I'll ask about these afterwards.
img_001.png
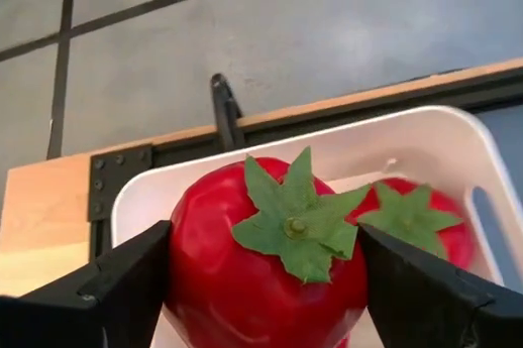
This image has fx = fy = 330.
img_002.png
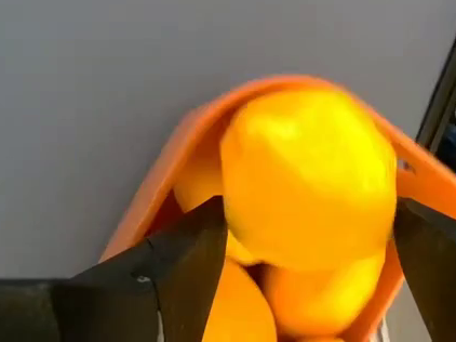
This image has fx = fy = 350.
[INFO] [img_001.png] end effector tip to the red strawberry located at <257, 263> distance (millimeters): 25
